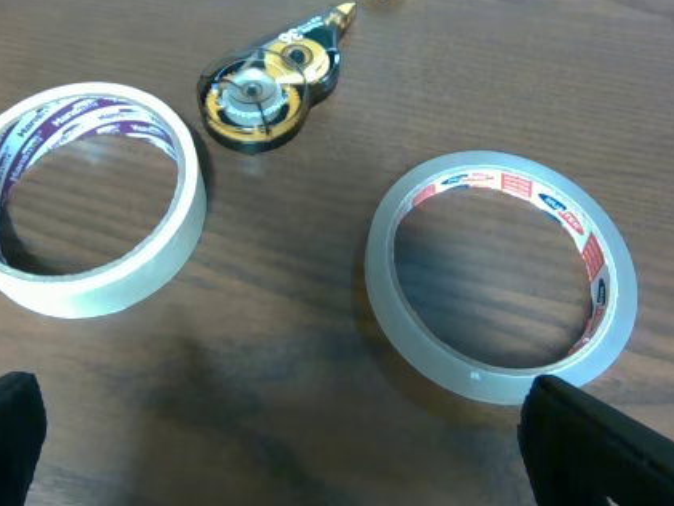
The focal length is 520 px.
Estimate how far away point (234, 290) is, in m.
0.190
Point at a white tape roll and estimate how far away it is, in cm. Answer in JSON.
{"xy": [93, 108], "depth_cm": 21.3}
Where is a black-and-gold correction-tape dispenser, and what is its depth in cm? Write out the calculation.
Location: (261, 87)
Edge pixels: (205, 122), (340, 60)
Span in the image = sqrt((340 - 205)**2 + (122 - 60)**2) = 149 px
Actual span ~ 6.7 cm
Depth = focal length * actual span / span in the image = 520 * 6.7 / 149 = 23.4 cm
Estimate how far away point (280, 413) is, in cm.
17.0
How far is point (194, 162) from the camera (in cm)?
19.1
